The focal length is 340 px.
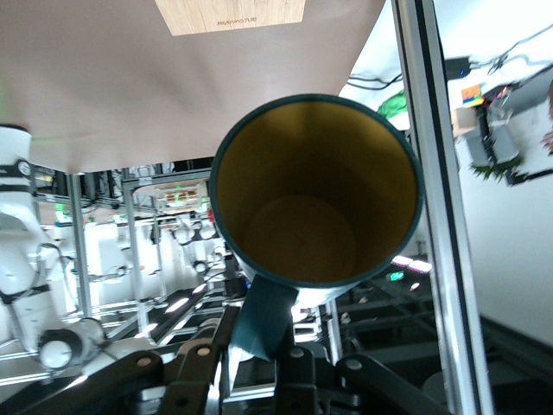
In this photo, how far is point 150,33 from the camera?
609 millimetres

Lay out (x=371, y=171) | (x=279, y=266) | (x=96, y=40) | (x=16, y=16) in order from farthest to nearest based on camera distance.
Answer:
(x=96, y=40) > (x=16, y=16) > (x=279, y=266) > (x=371, y=171)

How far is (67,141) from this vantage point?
113.2 cm

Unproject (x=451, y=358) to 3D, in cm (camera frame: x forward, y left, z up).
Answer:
(43.4, -22.5, -19.2)

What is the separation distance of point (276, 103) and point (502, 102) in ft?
4.966

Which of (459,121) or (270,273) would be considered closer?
(270,273)

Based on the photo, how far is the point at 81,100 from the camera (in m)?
0.844

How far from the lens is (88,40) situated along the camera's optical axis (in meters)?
0.603

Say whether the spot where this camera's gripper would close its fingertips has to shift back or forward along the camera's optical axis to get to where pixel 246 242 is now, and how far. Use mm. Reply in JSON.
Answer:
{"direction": "forward", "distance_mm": 36}

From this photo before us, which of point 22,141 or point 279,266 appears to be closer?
point 279,266

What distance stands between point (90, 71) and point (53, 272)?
0.608 metres

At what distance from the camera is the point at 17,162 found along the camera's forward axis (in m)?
0.946

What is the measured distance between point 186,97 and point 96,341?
0.721m

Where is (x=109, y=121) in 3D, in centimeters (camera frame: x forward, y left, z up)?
(101.4, 51.8, 27.3)

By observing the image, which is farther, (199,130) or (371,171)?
(199,130)

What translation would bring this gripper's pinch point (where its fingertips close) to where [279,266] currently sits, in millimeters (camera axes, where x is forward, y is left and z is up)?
(34, -10, 30)

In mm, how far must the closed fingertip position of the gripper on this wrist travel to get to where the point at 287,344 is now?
43

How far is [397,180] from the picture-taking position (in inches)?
5.50

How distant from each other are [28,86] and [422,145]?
820 mm

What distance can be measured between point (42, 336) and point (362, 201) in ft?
3.342

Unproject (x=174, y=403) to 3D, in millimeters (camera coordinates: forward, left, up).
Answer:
(86, 27, -50)

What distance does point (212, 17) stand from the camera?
569mm

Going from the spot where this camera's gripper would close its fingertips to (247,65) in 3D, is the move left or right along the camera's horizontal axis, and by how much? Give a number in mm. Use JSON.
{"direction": "left", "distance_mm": 64}

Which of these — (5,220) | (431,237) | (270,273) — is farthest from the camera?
(5,220)

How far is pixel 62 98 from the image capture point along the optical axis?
2.685 ft

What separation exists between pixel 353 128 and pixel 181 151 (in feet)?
4.726

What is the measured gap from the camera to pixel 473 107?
135.6 cm
